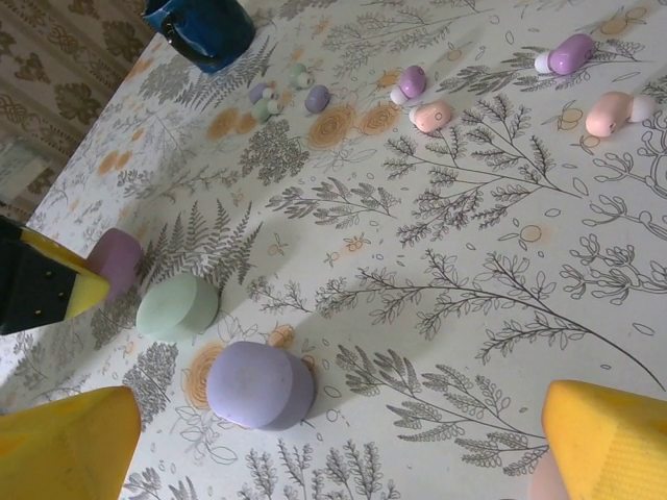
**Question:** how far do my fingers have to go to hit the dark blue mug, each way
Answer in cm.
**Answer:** left 12.8, up 10.0 and forward 40.9

